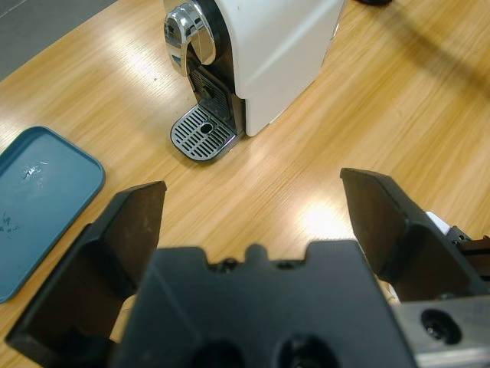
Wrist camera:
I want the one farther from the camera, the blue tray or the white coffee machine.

When the blue tray and the white coffee machine are compared by camera distance, the farther is the blue tray.

